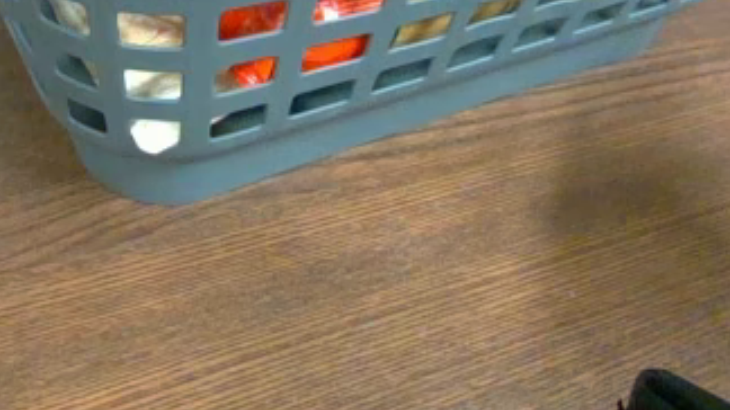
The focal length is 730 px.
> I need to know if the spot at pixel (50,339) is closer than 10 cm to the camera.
no
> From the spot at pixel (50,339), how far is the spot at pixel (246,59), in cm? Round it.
About 11 cm, straight-line.
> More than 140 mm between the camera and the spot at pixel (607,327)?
yes
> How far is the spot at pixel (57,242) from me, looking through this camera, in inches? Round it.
It's 10 in away.
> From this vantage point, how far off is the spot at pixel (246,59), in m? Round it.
Roughly 0.23 m.
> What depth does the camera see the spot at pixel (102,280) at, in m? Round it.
Looks like 0.26 m.
